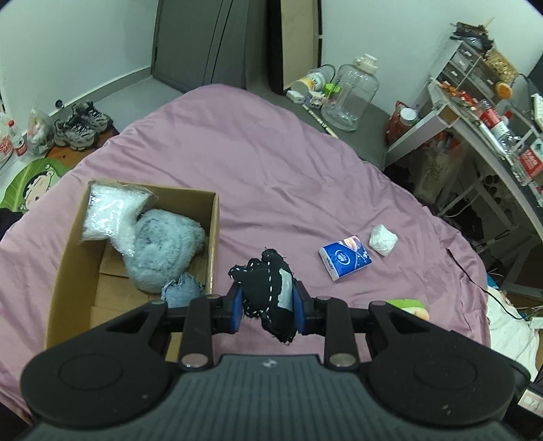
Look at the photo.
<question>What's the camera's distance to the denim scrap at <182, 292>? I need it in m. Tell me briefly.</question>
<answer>Estimated at 0.244 meters.</answer>
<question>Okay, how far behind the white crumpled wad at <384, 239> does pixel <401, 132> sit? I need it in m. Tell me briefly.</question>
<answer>0.252 meters, approximately.</answer>
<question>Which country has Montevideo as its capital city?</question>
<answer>Montevideo is the capital city of Uruguay.</answer>
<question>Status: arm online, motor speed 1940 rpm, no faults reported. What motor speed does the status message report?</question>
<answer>The reported motor speed is 1940 rpm.</answer>
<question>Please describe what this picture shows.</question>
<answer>A black gripper hovers over a purple sheet holding an open cardboard box with crumpled items inside, a small blue and white box and a few other small objects, with a cluttered shelf to the right.</answer>
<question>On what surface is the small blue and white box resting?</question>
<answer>On the purple sheet.</answer>
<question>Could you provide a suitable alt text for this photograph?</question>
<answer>A robotic gripper is positioned above a purple sheet beside an open cardboard box.</answer>
